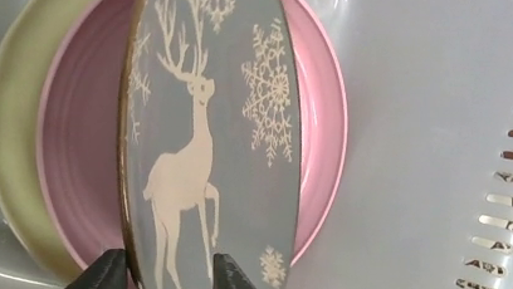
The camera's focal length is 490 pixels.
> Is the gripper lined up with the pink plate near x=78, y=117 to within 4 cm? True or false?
false
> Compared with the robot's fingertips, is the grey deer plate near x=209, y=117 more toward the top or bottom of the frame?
top
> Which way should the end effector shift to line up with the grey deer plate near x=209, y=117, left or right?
right
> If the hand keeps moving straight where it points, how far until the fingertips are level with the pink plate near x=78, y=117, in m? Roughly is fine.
0.10 m
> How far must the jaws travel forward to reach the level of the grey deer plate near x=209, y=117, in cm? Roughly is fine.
6 cm
